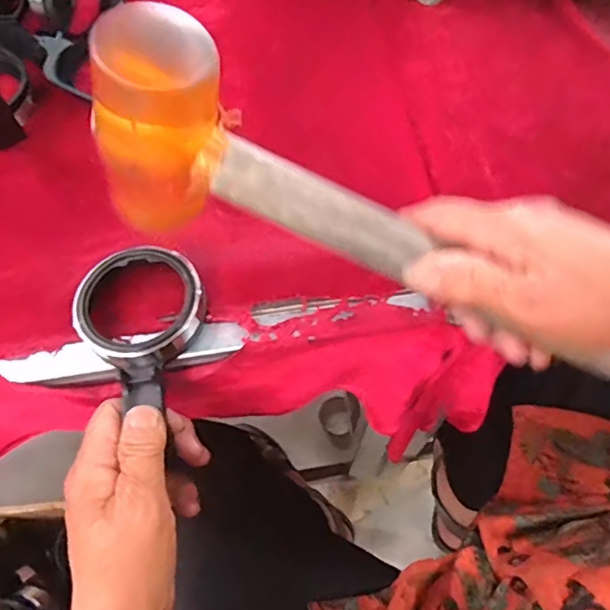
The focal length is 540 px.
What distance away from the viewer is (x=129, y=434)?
28.1 cm

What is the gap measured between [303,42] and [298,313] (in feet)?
0.818

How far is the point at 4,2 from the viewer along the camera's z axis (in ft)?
1.288

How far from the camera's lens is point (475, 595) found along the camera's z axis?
0.311m

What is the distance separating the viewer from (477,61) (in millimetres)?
394

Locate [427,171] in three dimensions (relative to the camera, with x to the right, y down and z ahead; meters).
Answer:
(0.084, -0.091, 0.364)

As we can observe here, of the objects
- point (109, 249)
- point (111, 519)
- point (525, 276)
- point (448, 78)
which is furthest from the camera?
point (448, 78)

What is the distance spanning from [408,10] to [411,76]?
0.076 meters

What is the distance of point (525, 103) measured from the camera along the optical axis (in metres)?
0.377

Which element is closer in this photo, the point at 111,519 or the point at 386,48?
the point at 111,519

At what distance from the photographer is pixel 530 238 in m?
0.227

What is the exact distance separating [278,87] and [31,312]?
246 millimetres

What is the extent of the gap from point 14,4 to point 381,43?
0.271m

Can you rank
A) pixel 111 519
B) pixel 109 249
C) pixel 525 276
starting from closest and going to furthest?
pixel 525 276 < pixel 111 519 < pixel 109 249

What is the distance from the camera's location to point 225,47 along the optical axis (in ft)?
1.465

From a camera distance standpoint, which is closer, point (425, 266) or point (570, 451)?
point (425, 266)

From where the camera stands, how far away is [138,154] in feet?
0.838

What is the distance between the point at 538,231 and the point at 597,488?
25.4 cm

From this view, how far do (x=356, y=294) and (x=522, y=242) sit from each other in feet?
0.379

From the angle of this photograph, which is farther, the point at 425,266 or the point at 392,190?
the point at 392,190

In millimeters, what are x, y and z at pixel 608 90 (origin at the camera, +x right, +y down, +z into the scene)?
(221, -156, 384)

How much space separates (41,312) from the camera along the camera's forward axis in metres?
0.328

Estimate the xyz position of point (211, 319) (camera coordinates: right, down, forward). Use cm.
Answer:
(-5.5, 0.8, 32.0)
